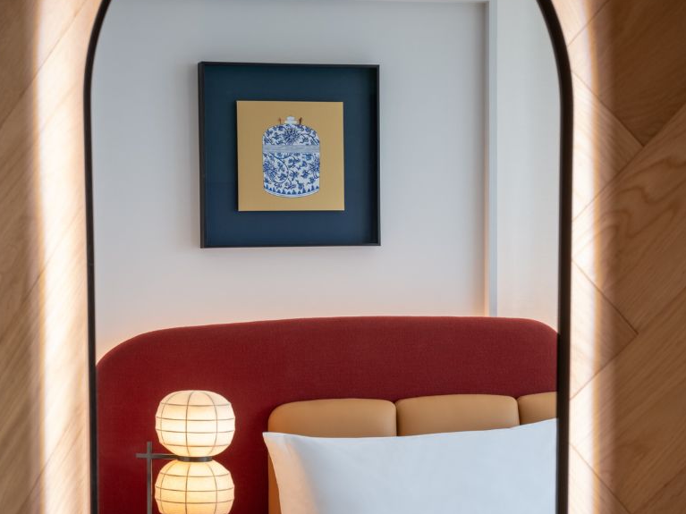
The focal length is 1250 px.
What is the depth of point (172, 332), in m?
2.859
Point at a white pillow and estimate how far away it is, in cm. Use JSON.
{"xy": [413, 505], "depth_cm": 336.0}
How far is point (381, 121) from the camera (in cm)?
317.6
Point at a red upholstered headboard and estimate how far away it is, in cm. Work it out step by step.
Pixel: (268, 385)
Edges: (100, 482), (544, 324)
Span in the image = √((544 - 100)² + (482 - 324)²) = 471 px
True span ≈ 115.4 cm
Depth = focal length · true span / span in the image = 1250 · 115.4 / 471 = 306.3 cm
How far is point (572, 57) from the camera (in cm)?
269.9
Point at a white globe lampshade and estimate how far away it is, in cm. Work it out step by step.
Pixel: (195, 423)
Edges: (156, 419), (234, 426)
Span in the image = √((234 - 156)² + (426 - 419)²) = 78 px
True span ≈ 18.2 cm
Depth = focal length · true span / span in the image = 1250 · 18.2 / 78 = 291.7 cm
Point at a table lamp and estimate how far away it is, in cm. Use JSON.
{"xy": [187, 485], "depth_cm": 273.5}
